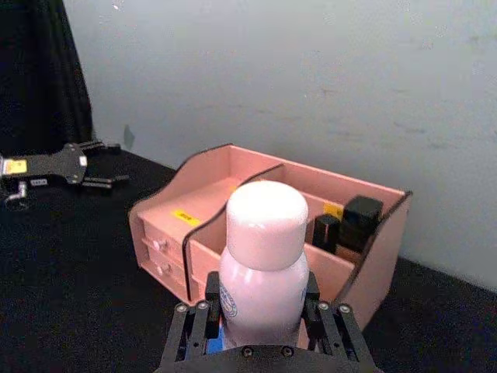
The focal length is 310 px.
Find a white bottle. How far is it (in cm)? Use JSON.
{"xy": [262, 268], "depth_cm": 12.0}
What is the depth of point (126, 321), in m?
0.344
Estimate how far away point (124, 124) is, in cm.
90.9
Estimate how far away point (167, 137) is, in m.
0.781
